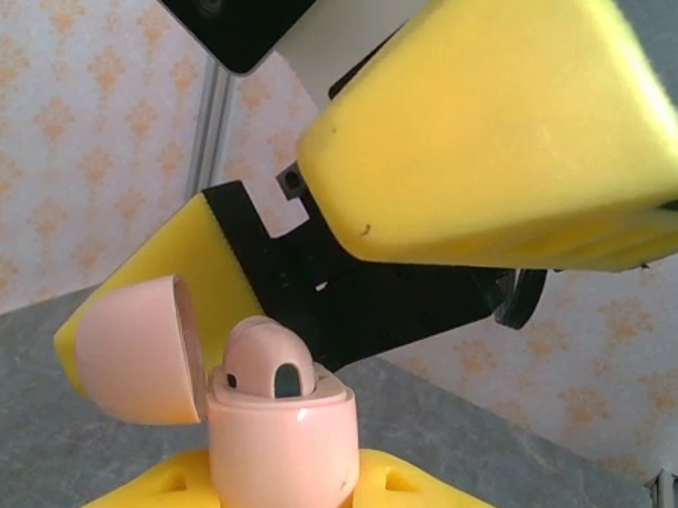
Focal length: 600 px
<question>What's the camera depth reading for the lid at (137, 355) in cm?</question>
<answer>roughly 7.2 cm</answer>
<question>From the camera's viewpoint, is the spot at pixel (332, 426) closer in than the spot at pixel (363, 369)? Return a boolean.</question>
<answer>true</answer>
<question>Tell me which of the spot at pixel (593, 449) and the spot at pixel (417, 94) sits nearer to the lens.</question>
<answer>the spot at pixel (417, 94)</answer>
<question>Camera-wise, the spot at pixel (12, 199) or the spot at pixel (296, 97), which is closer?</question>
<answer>the spot at pixel (12, 199)</answer>
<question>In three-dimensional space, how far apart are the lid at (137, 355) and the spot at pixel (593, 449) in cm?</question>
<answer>roughly 80.9 cm</answer>
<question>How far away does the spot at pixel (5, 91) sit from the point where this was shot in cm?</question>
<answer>roughly 60.6 cm</answer>
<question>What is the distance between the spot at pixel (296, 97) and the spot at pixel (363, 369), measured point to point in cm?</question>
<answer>roughly 39.2 cm</answer>
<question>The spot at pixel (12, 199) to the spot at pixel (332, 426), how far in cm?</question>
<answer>roughly 70.3 cm</answer>
